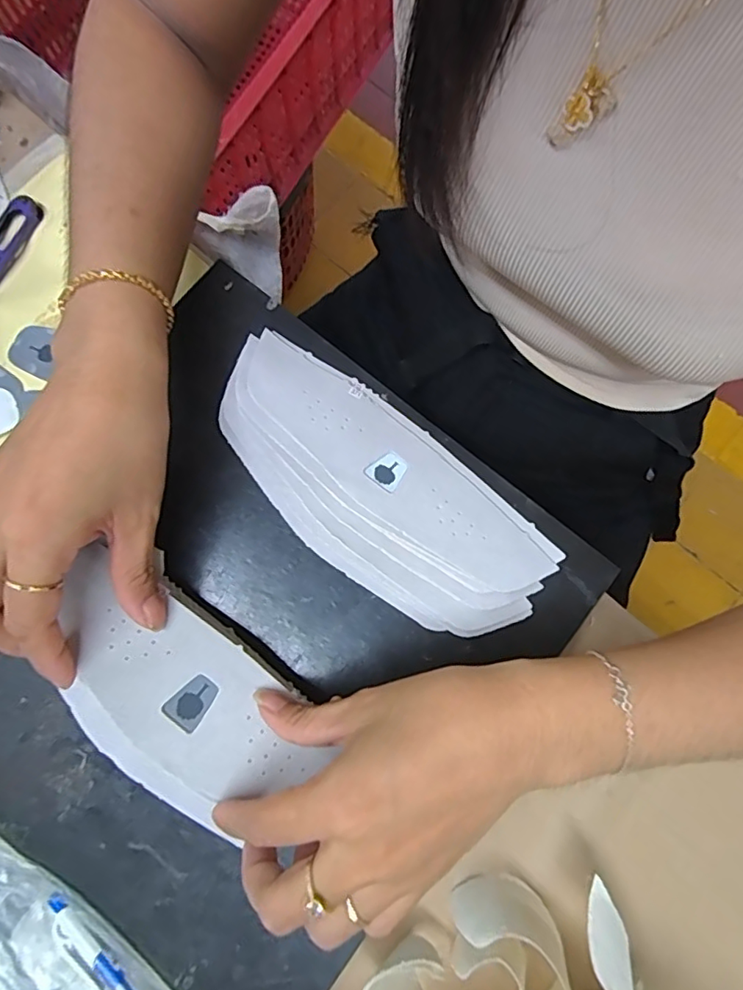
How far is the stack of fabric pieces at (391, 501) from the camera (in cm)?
28.5
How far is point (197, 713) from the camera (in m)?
0.241
